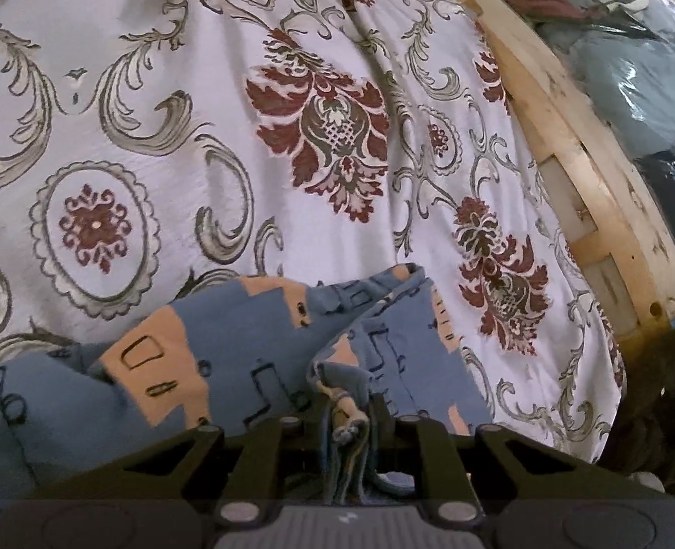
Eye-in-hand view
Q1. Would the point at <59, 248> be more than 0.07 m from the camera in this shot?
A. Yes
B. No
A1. A. Yes

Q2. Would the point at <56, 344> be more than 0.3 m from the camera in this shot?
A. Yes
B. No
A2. B. No

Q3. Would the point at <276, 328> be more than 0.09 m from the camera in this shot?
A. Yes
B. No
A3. A. Yes

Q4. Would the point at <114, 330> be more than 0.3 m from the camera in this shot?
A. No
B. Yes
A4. A. No

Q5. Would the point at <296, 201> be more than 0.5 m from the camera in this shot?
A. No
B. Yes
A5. A. No

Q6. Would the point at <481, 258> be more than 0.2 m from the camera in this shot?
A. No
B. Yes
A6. B. Yes

